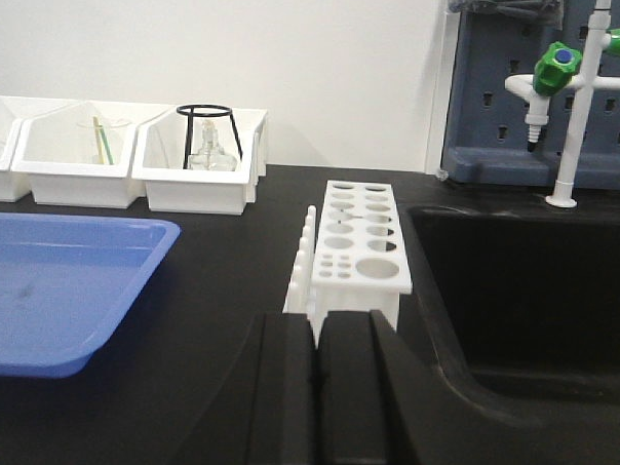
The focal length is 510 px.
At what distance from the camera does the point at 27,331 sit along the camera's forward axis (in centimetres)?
43.9

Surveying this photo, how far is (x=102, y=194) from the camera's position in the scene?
70.6 centimetres

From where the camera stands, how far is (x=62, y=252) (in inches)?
22.79

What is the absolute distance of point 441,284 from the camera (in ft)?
2.597

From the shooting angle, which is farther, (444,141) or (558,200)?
(444,141)

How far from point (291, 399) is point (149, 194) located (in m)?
0.654

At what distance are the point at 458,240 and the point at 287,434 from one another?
72.3 centimetres

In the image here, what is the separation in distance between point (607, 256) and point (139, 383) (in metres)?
0.682

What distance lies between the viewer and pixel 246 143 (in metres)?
0.687

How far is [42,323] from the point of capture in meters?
0.449

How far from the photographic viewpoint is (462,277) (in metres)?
0.785

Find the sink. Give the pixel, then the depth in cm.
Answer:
(521,281), 78.2 cm

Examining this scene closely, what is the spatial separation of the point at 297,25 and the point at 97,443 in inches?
28.77

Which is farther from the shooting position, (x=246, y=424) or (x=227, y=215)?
(x=227, y=215)

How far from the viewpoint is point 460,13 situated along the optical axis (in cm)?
82.9

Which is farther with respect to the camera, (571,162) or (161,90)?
(161,90)

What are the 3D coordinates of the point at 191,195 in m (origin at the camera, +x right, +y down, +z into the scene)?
(-0.162, -0.050, 0.696)

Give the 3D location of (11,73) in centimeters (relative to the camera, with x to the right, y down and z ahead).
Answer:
(-53.8, -28.8, 92.3)
